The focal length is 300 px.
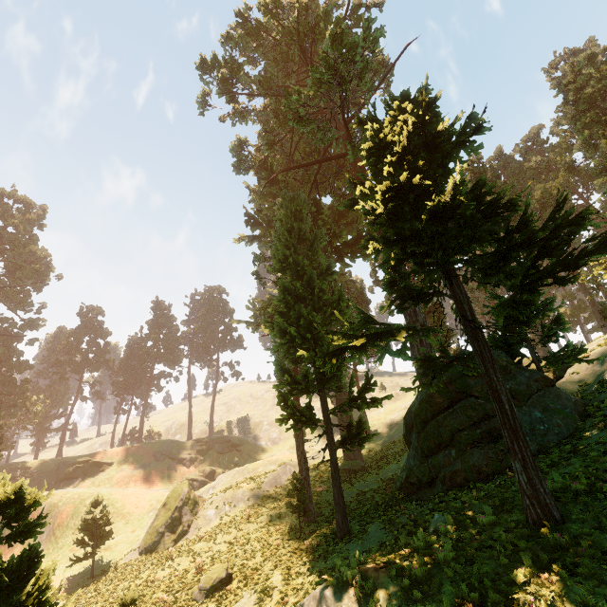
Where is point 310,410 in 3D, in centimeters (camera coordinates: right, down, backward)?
(43, 645, -1834)

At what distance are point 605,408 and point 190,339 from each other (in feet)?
247

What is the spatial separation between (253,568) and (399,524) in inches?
380

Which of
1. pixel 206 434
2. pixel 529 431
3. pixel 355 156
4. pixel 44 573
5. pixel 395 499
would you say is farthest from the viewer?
pixel 206 434

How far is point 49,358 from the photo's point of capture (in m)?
69.2

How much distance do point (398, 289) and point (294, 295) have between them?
860 centimetres

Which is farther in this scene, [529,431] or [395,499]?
[395,499]

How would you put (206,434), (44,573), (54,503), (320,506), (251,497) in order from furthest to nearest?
(206,434) > (54,503) > (251,497) > (320,506) > (44,573)

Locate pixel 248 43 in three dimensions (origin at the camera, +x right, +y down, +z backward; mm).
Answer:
(-5062, -24166, -28172)

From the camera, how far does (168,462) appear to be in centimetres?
5194

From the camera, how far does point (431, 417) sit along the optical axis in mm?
16734

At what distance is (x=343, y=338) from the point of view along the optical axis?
11180mm

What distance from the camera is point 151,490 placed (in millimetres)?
42719

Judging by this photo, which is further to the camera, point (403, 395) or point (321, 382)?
point (403, 395)

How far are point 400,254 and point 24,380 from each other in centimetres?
6796

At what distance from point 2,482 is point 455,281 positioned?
43.2ft

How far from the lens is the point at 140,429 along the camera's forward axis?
58.1m

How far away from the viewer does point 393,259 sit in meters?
9.17

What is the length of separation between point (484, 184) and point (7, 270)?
228 ft

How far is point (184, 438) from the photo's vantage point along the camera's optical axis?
7000 cm

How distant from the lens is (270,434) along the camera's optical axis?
210 feet

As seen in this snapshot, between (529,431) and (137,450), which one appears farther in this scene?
(137,450)

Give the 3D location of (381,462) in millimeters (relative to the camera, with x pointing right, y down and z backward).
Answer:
(7368, 14959, -28578)
